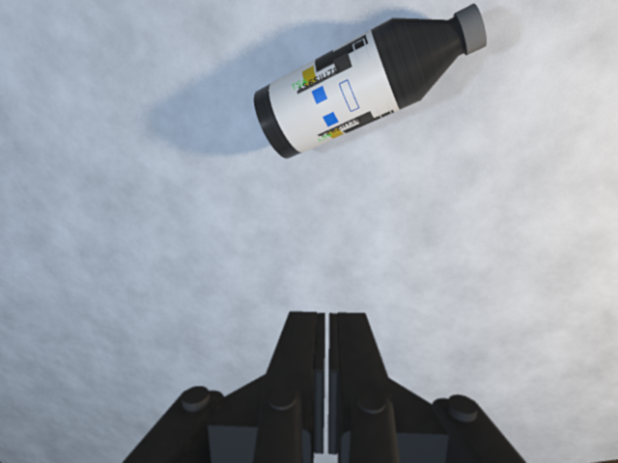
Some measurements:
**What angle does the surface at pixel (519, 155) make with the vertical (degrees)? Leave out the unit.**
90

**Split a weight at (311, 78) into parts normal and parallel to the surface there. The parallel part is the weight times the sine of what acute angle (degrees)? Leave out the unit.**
40

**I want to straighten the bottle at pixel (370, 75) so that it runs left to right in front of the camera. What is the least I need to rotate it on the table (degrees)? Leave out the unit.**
26

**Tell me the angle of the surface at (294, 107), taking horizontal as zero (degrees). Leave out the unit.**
13

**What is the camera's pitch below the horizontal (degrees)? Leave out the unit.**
60

